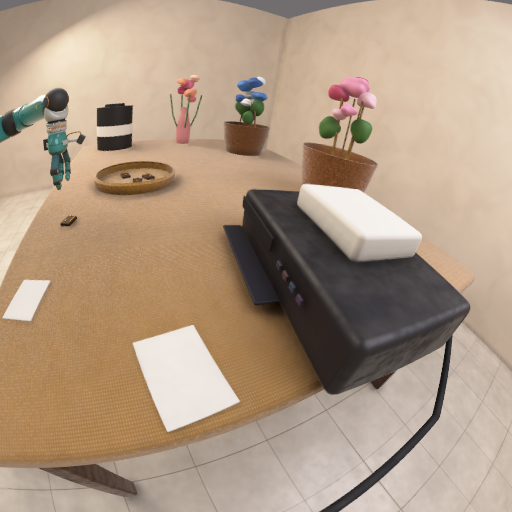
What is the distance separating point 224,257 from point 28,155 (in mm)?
3693

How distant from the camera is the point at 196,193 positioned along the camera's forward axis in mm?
929

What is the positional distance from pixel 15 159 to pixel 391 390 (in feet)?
15.125

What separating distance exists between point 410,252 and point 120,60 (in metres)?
3.691

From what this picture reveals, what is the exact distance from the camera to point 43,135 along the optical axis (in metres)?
2.311

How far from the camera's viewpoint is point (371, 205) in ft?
1.706

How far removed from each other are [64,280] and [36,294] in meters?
0.073

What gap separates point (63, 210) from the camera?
2.285 ft

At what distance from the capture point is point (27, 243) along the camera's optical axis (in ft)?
1.708

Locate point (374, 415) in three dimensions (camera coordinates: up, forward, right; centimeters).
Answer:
(-78.9, 101.5, 58.6)

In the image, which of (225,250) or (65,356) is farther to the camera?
(225,250)

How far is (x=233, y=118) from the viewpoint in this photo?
11.454 ft

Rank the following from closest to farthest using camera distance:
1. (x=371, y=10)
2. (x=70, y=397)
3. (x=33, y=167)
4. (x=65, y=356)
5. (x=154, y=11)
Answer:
1. (x=70, y=397)
2. (x=65, y=356)
3. (x=371, y=10)
4. (x=154, y=11)
5. (x=33, y=167)

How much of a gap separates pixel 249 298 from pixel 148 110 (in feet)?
11.278

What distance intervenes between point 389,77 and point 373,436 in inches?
111.48

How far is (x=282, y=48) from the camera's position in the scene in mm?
3079

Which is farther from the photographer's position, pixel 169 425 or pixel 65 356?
pixel 65 356

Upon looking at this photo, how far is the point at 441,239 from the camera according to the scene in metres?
1.795

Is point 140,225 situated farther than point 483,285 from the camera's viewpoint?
No

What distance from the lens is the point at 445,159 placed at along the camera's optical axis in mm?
1618

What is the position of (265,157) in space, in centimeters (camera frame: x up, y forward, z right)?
(66.2, 165.0, 6.4)

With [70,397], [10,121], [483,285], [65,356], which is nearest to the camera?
[70,397]

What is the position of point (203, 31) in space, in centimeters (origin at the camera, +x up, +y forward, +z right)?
(303.2, 250.7, -70.9)
